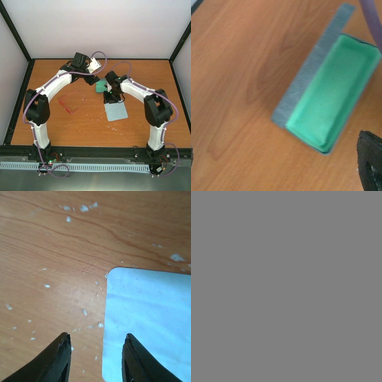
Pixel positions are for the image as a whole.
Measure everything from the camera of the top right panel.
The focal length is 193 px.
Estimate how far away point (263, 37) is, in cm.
32.2
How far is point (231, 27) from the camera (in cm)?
34.1
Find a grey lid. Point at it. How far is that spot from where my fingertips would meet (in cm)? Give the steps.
Where the fingertips would meet: at (273, 144), depth ≈ 9.5 cm
Grey lid: at (311, 71), depth ≈ 20.2 cm
Ahead = object depth - fingertip depth = 20.2 - 9.5 = 10.7 cm
Right of the fingertips ≈ 4.2 cm
Down from the fingertips ≈ -3.8 cm
Total distance = √(ahead² + right² + down²) = √(10.7² + 4.2² + (-3.8)²) = 12.1 cm
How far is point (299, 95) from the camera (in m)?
0.197
